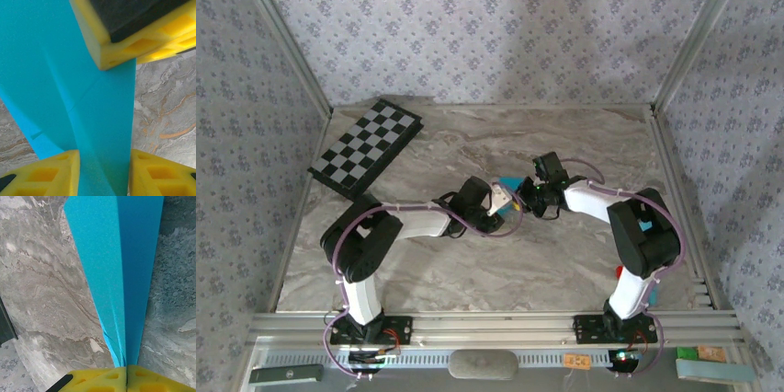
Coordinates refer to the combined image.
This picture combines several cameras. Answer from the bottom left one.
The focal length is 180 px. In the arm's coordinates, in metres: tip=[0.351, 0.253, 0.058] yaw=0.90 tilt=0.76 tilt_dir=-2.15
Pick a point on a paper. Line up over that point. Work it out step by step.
Paper: pixel (124, 265)
Where the gripper would land: (168, 337)
Offset right in the picture ≈ -0.027 m
Offset up in the picture ≈ 0.046 m
Picture right, in the arm's axes = (cos(yaw), sin(yaw)) = (cos(0.90), sin(0.90)) = (0.622, 0.783)
Picture up, in the arm's axes = (-sin(yaw), cos(yaw)) = (-0.783, 0.622)
Move = offset right * picture right + offset up * picture up = -0.027 * (0.622, 0.783) + 0.046 * (-0.783, 0.622) = (-0.053, 0.007) m
Goal = tip + move = (0.351, 0.253) + (-0.053, 0.007) = (0.298, 0.260) m
Distance to move = sqrt((-0.053)^2 + 0.007^2) = 0.053 m
Lined up before the move (within 0.02 m)? 0.053 >= 0.02, so no
